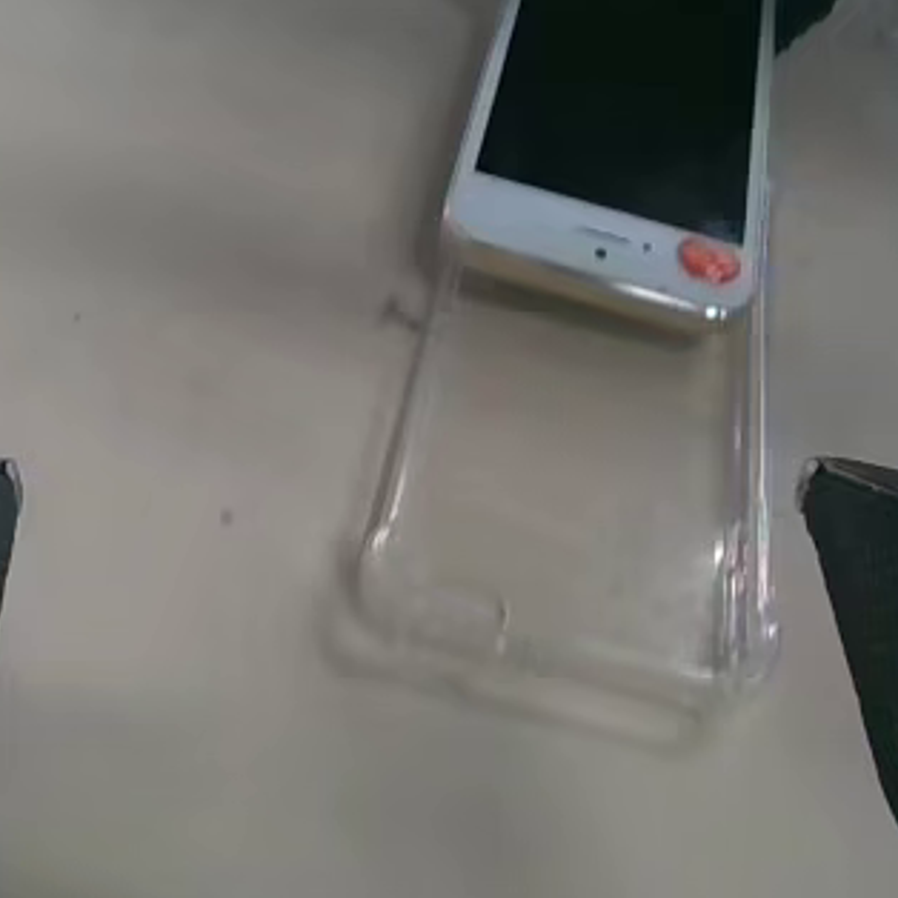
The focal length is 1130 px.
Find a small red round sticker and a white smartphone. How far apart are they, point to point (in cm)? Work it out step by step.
Small red round sticker: pixel (716, 264), depth: about 19.5 cm
White smartphone: pixel (607, 184), depth: about 20.3 cm
Gap in the image plane: about 2.3 cm
Depth gap = 20.3 - 19.5 = 0.8 cm
Total distance = sqrt(gap in the image plane^2 + depth gap^2) = sqrt(2.3^2 + 0.8^2) = 2.4 cm
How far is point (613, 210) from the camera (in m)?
0.199
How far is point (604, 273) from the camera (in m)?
0.192
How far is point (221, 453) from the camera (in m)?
0.176
